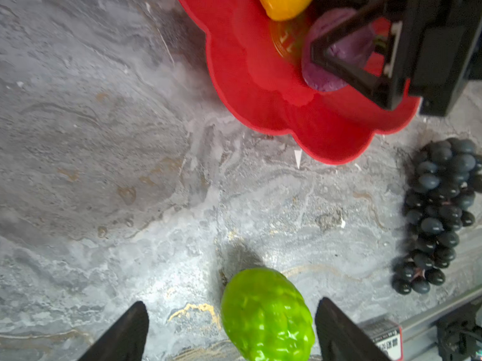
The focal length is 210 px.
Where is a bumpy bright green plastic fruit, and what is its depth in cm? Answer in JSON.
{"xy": [265, 313], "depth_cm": 15.2}
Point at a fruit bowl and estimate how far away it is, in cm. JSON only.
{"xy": [332, 121], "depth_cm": 21.0}
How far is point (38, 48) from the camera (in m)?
0.154
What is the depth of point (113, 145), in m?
0.171
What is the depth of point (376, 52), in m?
0.180
